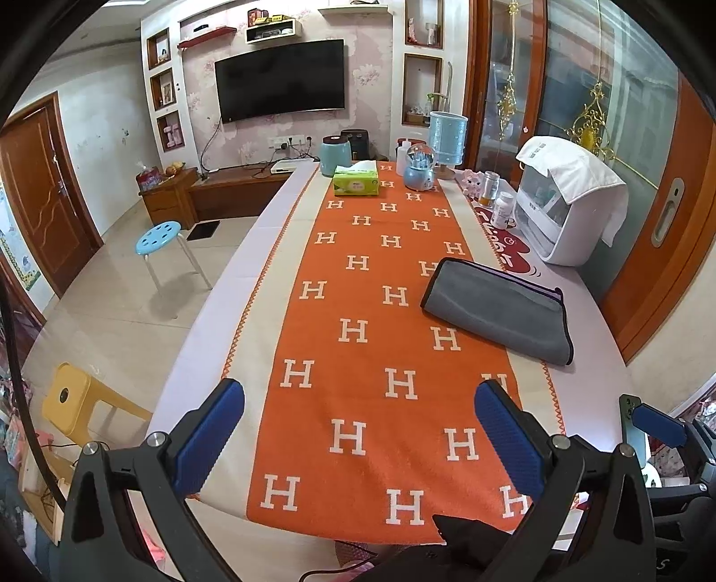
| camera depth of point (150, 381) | 117.4 centimeters. |
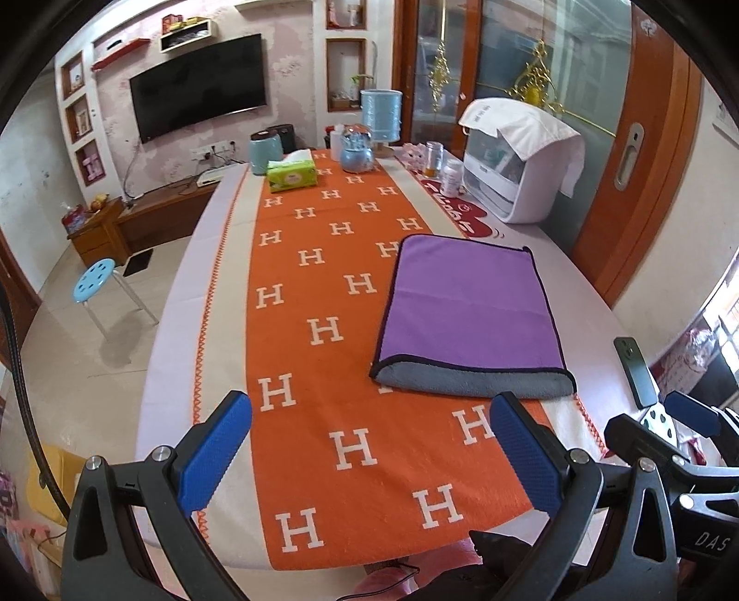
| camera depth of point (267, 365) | 36.6 centimeters. |
